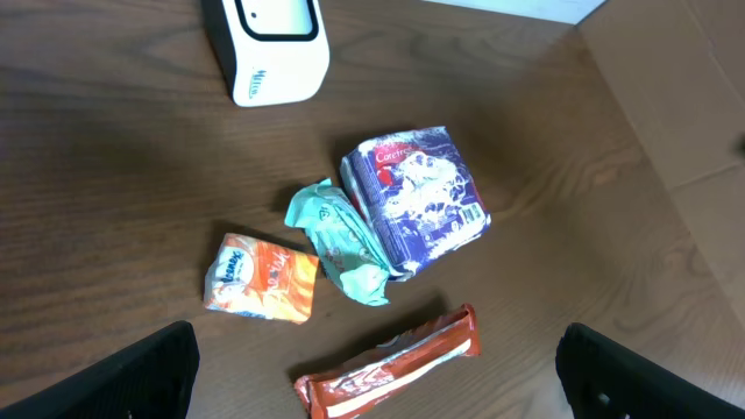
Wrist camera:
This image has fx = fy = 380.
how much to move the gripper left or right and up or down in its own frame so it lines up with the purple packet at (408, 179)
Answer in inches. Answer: Go 1.1in right and 2.0in down.
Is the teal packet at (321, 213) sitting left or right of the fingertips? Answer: It's left for the teal packet at (321, 213).
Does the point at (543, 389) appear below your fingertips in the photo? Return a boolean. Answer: True.
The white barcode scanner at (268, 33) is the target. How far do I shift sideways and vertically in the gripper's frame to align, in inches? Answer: You'd move 3.5in left and 2.6in up.
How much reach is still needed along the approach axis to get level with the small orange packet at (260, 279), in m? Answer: That'd be 0.148m.
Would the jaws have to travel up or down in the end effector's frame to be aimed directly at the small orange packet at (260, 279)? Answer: It's down in the gripper's frame.
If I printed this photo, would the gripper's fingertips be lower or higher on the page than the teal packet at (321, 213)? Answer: In the photo, the gripper's fingertips appear lower than the teal packet at (321, 213).
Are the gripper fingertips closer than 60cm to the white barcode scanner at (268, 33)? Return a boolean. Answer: true
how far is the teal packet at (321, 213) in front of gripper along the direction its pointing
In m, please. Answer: Still 0.197m.
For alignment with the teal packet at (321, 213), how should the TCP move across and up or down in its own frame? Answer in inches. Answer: Move the gripper 1.7in left and 2.5in down.
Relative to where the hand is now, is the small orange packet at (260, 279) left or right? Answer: Going by the photo, left.
